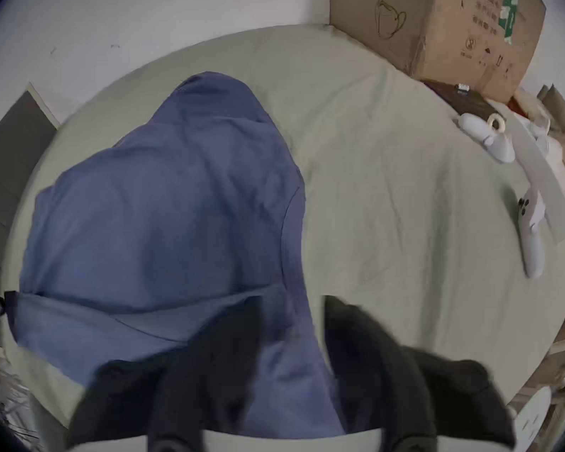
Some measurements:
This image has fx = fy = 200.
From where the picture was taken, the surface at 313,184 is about 19.8 cm away.
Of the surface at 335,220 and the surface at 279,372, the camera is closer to the surface at 279,372.
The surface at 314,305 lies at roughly 15.3 cm from the camera.
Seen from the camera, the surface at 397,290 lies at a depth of 15.0 cm.
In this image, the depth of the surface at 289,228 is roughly 17.2 cm.
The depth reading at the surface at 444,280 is 14.6 cm.
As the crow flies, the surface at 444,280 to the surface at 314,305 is 12.8 cm.
